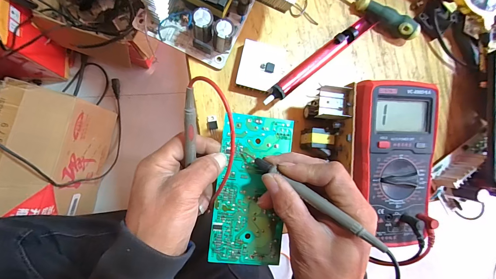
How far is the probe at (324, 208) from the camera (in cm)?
23.4
